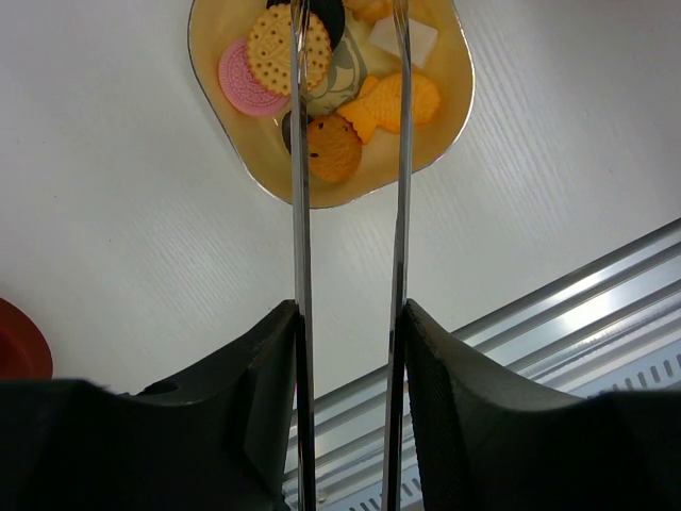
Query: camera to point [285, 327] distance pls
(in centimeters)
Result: I'd say 11.9 centimeters.
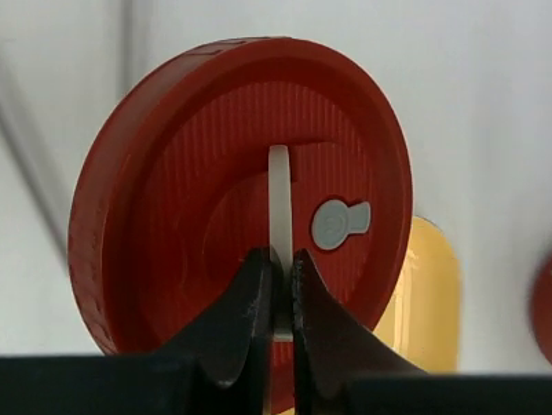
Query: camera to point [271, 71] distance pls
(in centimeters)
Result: I'd say 14.4 centimeters.
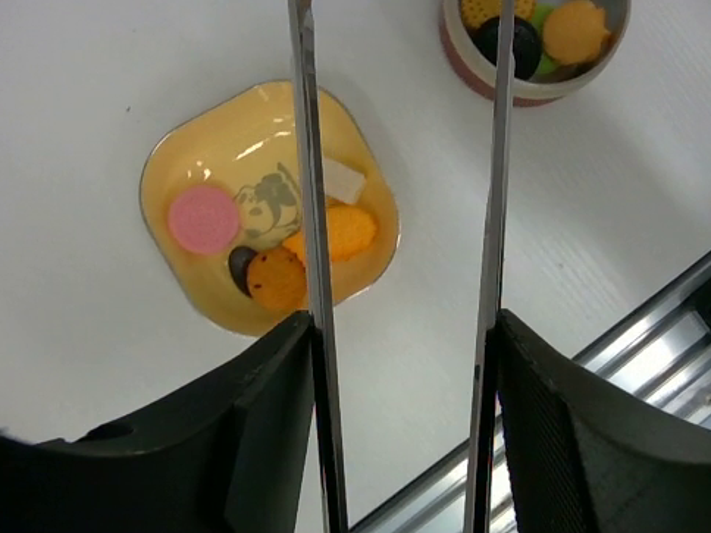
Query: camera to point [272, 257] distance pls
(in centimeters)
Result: I'd say 37.5 centimeters.
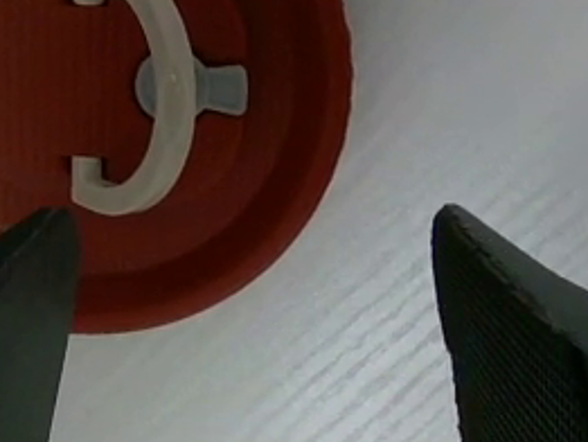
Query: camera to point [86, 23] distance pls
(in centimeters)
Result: I'd say 17.8 centimeters.
